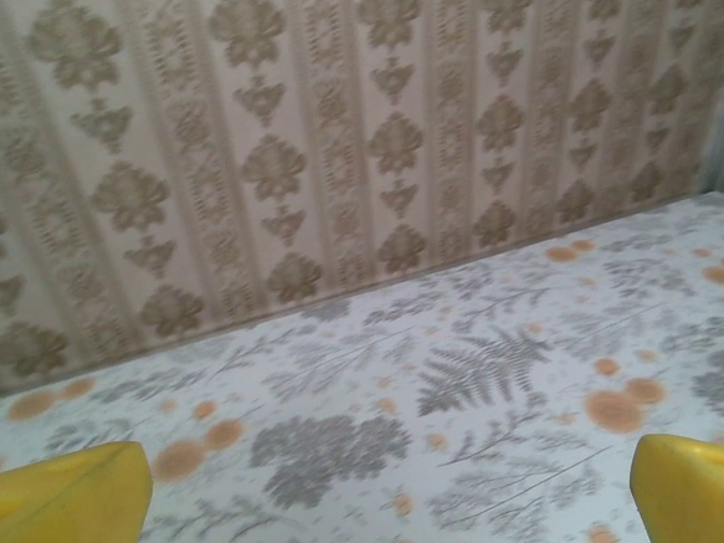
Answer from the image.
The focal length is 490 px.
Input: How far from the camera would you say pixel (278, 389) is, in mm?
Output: 460
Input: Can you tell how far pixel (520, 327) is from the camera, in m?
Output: 0.505
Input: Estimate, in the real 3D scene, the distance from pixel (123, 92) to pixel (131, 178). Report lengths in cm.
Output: 7.8
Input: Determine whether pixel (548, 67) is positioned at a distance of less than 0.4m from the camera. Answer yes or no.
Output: no
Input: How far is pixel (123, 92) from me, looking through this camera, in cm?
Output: 43.8
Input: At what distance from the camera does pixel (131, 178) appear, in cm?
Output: 47.2
